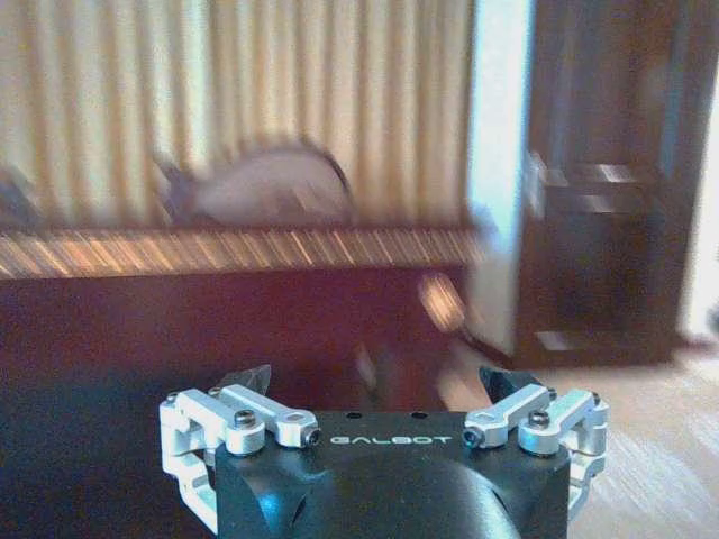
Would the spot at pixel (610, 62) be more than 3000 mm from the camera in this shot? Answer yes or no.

no

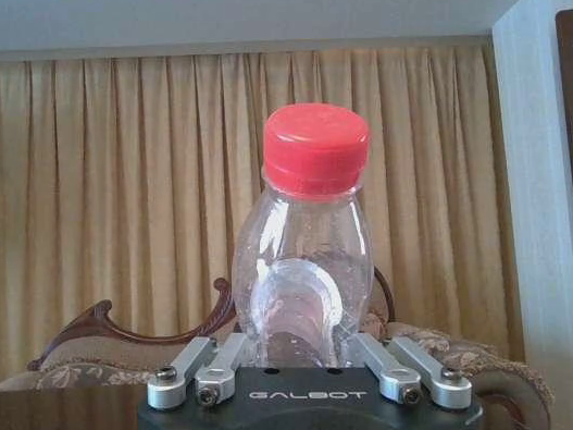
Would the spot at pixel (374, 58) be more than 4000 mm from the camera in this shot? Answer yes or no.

no

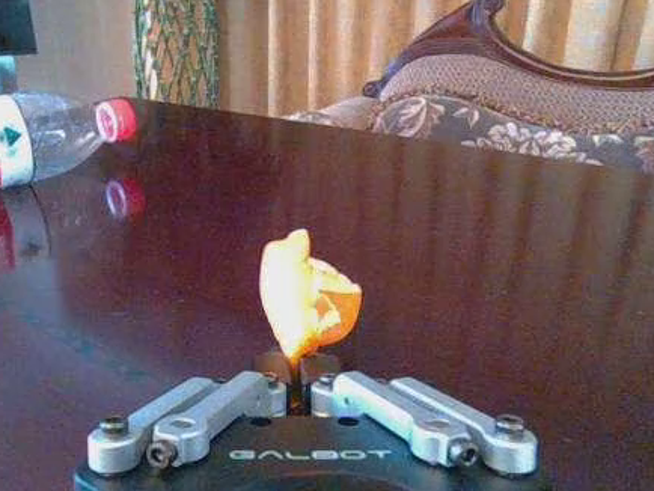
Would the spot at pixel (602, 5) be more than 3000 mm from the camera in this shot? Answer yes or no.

no

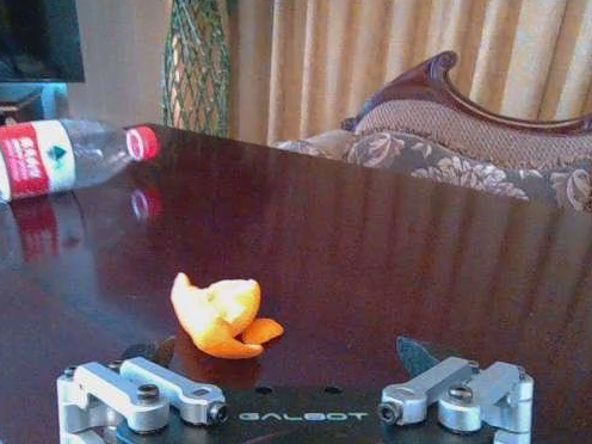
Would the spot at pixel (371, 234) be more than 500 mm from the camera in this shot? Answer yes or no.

no

